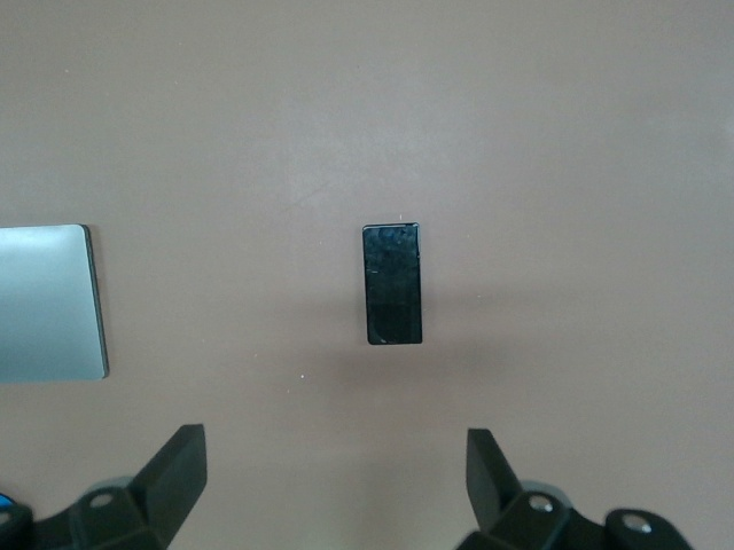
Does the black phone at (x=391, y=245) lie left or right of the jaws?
right
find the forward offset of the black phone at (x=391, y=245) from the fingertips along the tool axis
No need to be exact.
about 42 centimetres
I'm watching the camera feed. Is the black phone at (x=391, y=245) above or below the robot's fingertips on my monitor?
above
